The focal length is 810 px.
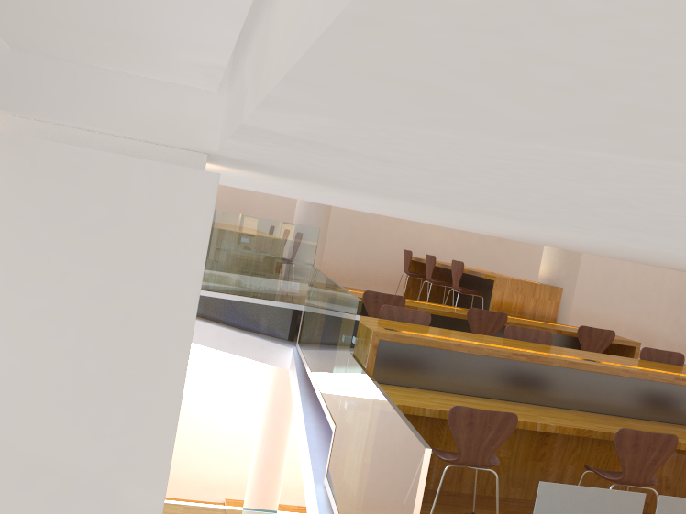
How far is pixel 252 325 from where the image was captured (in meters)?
8.09

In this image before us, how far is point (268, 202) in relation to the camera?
37.7ft

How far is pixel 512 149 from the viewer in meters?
0.60

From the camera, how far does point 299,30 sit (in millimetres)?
435

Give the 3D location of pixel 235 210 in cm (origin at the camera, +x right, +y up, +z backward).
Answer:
(-150, 65, -1141)

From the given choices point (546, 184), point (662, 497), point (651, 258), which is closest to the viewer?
point (546, 184)

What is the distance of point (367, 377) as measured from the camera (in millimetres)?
4144

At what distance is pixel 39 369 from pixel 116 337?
0.39ft

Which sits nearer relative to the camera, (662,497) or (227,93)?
(227,93)

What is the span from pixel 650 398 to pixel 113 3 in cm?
518

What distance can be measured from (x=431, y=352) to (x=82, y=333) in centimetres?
387

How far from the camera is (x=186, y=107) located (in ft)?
3.90

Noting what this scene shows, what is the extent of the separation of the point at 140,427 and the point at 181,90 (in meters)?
0.51

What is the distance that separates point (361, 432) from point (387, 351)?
934 millimetres

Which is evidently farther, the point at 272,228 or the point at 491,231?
the point at 272,228

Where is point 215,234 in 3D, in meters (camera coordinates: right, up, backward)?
(-1.20, 0.21, -7.67)

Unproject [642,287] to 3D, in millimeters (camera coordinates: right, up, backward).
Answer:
(3784, -383, -10213)

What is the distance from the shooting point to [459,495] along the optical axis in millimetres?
4948

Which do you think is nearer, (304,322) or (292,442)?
(304,322)

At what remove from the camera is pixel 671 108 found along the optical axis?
1.22 feet

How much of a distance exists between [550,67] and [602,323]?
442 inches

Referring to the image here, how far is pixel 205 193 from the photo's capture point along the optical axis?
125 centimetres

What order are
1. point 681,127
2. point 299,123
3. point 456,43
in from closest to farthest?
point 456,43
point 681,127
point 299,123
